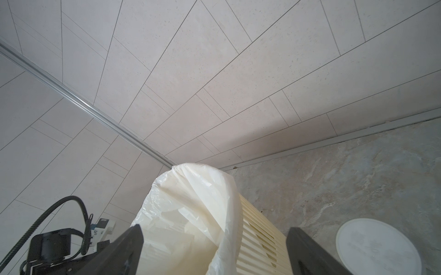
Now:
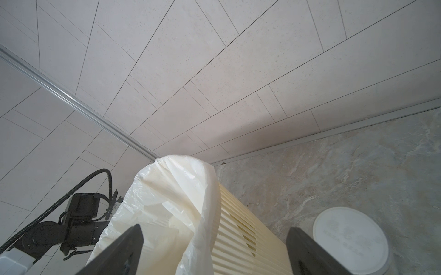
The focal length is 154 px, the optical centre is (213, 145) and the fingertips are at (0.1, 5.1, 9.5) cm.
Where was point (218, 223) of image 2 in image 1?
[241, 235]
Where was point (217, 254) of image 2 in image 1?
[241, 266]
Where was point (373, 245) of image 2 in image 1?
[404, 261]
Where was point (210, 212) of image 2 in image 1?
[234, 224]
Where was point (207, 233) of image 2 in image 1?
[231, 245]
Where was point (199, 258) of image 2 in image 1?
[226, 270]
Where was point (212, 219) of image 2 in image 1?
[236, 231]
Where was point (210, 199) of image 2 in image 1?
[233, 212]
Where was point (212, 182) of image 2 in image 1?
[234, 194]
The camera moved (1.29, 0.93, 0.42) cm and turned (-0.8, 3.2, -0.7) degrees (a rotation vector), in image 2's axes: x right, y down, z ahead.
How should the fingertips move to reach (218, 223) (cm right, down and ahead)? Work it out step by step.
In image 1: (241, 235)
Lens distortion: small
Corrected for the turn = (241, 235) rotated by (0.8, -3.2, 0.7) degrees = (231, 232)
Shift in x = 231 - 218 = 13 px
Pixels from centre = 231 - 213 = 18 px
Depth = (focal length * move right - pixels from centre * move ahead) / shift = (154 * 1.29 - 18 * 0.42) / 13 = (198.66 - 7.56) / 13 = 191.1 / 13 = 14.7 cm
Right of the camera ≈ 0.5 cm
Down from the camera ≈ 6.9 cm
From the fingertips = (right, down, depth) - fingertips = (0.5, 6.9, 14.7) - (0.1, 5.1, 9.5) = (0.4, 1.8, 5.2) cm
Is that point where the fingertips would close? no
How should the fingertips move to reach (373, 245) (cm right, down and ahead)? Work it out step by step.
In image 1: (404, 261)
Lens distortion: small
Corrected for the turn = (404, 261) rotated by (0.8, -3.2, 0.7) degrees = (381, 253)
Shift in x = 381 - 373 = 8 px, too small to triangulate
Estimated depth ≈ 15.4 cm
Right of the camera ≈ 16.0 cm
Down from the camera ≈ 9.3 cm
From the fingertips = (right, down, depth) - fingertips = (16.0, 9.3, 15.4) - (0.1, 5.1, 9.5) = (15.9, 4.2, 5.9) cm
Is that point where the fingertips would close? no
